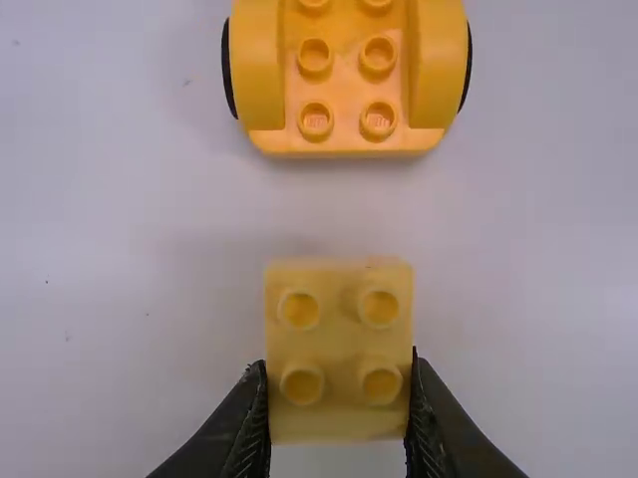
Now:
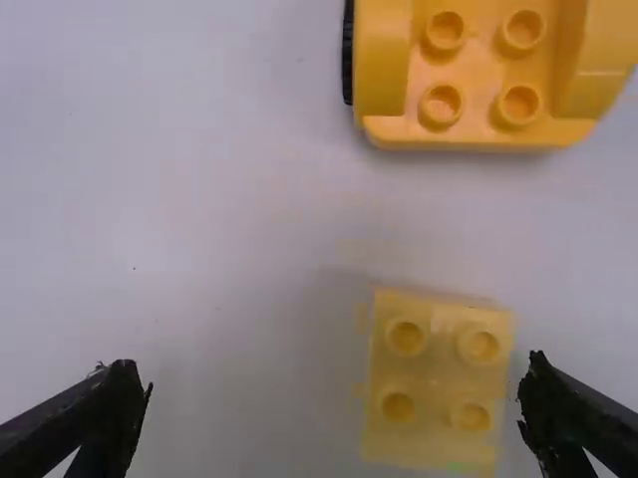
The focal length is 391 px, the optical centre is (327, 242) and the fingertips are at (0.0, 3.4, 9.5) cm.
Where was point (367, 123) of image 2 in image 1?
[252, 137]
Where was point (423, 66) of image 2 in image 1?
[298, 85]
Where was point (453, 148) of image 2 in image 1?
[333, 156]
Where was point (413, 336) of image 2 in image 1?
[308, 307]
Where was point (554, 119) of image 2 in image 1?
[412, 128]
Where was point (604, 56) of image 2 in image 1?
[439, 78]
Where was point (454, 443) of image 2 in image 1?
[363, 413]
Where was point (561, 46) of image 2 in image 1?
[411, 67]
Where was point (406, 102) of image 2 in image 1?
[286, 117]
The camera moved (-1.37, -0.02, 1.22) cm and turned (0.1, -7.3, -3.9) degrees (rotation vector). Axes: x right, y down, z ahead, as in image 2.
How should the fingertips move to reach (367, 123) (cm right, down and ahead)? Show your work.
In image 1: (252, 137)
Lens distortion: small
Corrected for the turn = (252, 137) rotated by (-0.1, 7.3, 3.9) degrees = (310, 136)
Disparity in x = 310 - 367 = -57 px
Pixels from centre = 310 - 327 = -17 px
Depth = (focal length · move right - pixels from centre · move ahead) / disparity = (391 · (-1.37) - (-17) · 1.22) / (-57) = (-535.67 - (-20.74)) / (-57) = -514.93 / (-57) = 9.0 cm
Right of the camera = (x - centre x) · depth / focal length = (367 - 327) · 9.0 / 391 = 0.9 cm
Down from the camera = (y - centre y) · depth / focal length = (123 - 242) · 9.0 / 391 = -2.7 cm
From the fingertips = (right, down, depth) - fingertips = (0.9, -2.7, 9.0) - (0.0, 3.4, 9.5) = (0.9, -6.1, -0.5) cm
Between the fingers? no
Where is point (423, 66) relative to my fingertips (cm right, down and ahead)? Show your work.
In image 1: (298, 85)
Lens distortion: small
Corrected for the turn = (298, 85) rotated by (-0.1, 7.3, 3.9) degrees = (359, 86)
Disparity in x = 359 - 423 = -64 px
Pixels from centre = 359 - 327 = 32 px
Depth = (focal length · move right - pixels from centre · move ahead) / disparity = (391 · (-1.37) - 32 · 1.22) / (-64) = (-535.67 - 39.04) / (-64) = -574.71 / (-64) = 9.0 cm
Right of the camera = (x - centre x) · depth / focal length = (423 - 327) · 9.0 / 391 = 2.2 cm
Down from the camera = (y - centre y) · depth / focal length = (66 - 242) · 9.0 / 391 = -4.1 cm
From the fingertips = (right, down, depth) - fingertips = (2.2, -4.1, 9.0) - (0.0, 3.4, 9.5) = (2.2, -7.5, -0.5) cm
Between the fingers? no
